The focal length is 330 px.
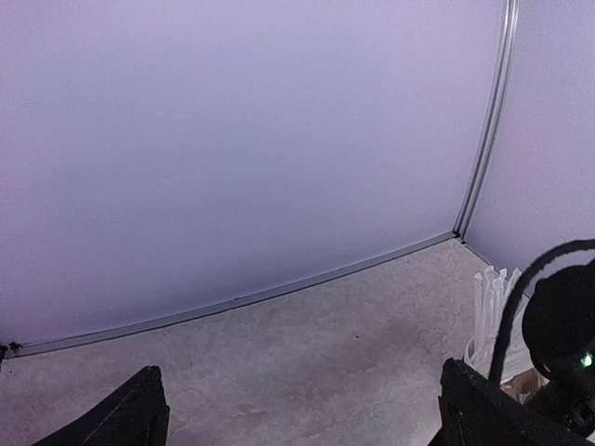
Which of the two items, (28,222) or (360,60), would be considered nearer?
(28,222)

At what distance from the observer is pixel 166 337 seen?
523 mm

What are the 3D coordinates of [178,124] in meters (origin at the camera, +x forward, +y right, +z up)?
(0.428, -0.168, 0.138)

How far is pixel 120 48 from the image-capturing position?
1.106ft

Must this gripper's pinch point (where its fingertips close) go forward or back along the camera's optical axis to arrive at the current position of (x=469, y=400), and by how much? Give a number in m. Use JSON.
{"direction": "back", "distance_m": 0.021}

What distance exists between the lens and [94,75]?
339 millimetres

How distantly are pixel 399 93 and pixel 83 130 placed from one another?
1.739 ft

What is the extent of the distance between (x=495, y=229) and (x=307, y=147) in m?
0.59

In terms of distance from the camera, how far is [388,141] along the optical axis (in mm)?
609

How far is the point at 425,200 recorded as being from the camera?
29.61 inches

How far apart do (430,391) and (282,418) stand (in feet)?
0.79

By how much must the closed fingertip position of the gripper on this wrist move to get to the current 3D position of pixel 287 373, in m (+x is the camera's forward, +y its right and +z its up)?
(0.391, -0.018, -0.188)

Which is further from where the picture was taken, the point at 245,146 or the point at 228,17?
the point at 245,146

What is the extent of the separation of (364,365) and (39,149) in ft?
1.96

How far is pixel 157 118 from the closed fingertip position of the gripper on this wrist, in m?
0.42

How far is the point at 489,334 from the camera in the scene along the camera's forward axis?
34.7cm

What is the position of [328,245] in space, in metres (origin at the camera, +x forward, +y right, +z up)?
(0.680, 0.062, -0.046)

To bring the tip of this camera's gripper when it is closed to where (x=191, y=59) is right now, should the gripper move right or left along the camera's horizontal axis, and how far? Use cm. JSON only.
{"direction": "left", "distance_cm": 14.6}

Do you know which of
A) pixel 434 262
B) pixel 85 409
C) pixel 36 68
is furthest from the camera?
pixel 434 262

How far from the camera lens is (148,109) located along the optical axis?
0.40 metres

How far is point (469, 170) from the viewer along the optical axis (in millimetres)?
777

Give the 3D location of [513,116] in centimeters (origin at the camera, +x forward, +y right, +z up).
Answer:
(65.6, 52.6, 26.2)

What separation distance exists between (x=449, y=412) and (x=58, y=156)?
0.50 m

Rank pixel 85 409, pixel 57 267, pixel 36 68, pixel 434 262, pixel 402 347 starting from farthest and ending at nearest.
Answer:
pixel 434 262 → pixel 402 347 → pixel 57 267 → pixel 85 409 → pixel 36 68

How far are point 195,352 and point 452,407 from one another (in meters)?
0.50

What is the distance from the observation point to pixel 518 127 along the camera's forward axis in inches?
25.68

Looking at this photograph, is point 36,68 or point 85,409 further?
point 85,409
